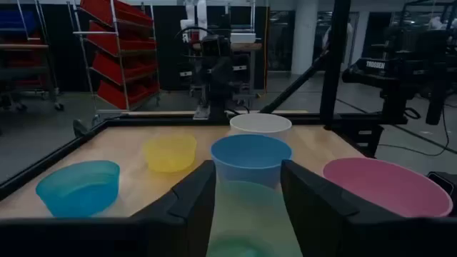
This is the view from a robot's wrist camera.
Distance from the end of the fingers to the green bowl at x=245, y=213, please.
[a] 5.6 inches [b] 9.4 inches
[b] 9.4 inches
